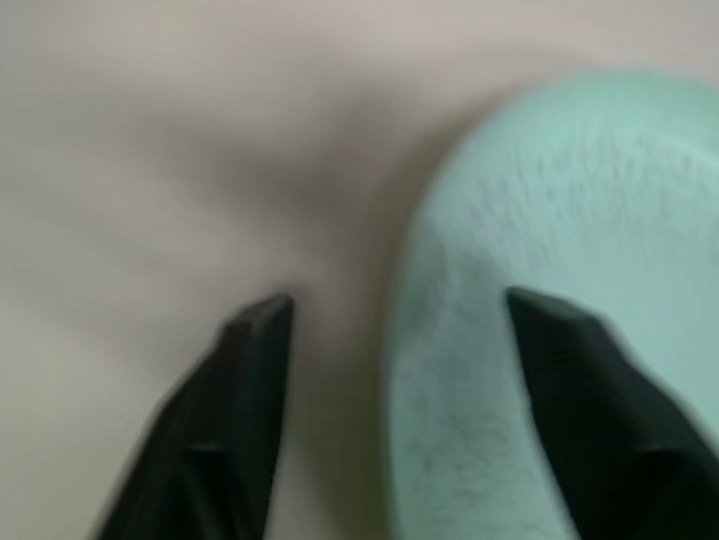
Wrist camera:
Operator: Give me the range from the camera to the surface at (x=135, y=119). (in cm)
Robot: 11.1 centimetres.
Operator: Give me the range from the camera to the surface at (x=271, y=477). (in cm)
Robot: 7.6 centimetres.
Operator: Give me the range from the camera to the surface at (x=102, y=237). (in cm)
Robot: 10.3 centimetres.
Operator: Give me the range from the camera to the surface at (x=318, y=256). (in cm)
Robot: 11.4 centimetres.
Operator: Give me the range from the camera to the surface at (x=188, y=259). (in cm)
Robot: 10.6 centimetres.
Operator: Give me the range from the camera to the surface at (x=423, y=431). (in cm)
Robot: 10.4 centimetres.
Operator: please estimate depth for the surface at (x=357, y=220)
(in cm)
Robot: 12.0 centimetres.
